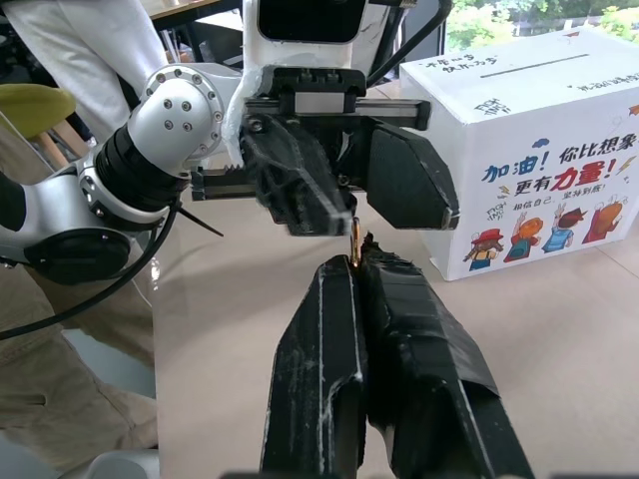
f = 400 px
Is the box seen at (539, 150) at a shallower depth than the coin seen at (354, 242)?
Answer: No
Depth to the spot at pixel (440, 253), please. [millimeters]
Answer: 362
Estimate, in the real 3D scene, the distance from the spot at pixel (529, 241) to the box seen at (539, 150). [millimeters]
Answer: 92
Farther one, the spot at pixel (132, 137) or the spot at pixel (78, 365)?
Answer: spot at pixel (78, 365)
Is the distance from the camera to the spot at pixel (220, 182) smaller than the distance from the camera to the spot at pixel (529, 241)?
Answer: Yes
